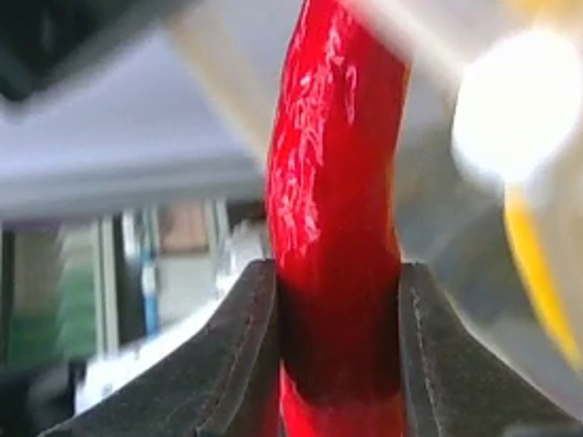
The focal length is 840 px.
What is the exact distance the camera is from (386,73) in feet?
0.397

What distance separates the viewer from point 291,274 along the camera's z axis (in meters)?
0.131

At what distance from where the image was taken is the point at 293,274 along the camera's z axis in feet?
0.429

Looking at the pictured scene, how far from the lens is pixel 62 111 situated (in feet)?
2.256

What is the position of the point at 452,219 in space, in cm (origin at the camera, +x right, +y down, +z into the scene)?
(6.8, 0.0, 34.7)

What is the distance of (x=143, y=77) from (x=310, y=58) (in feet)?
1.860

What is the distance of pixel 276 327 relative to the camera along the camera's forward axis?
0.120 m

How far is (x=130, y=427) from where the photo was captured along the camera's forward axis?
81 millimetres

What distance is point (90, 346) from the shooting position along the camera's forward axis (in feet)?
7.917

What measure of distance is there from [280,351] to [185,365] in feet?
0.053

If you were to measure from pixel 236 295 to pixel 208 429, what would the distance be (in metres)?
0.050

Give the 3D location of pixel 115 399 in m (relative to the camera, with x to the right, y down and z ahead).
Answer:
(-0.018, 0.019, 0.090)

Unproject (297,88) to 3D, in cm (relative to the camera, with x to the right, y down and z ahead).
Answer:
(0.1, -1.9, 12.4)

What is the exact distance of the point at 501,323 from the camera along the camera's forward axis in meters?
0.357

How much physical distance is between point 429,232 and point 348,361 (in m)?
0.220

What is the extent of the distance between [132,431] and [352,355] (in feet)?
0.194

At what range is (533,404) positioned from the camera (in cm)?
8.3
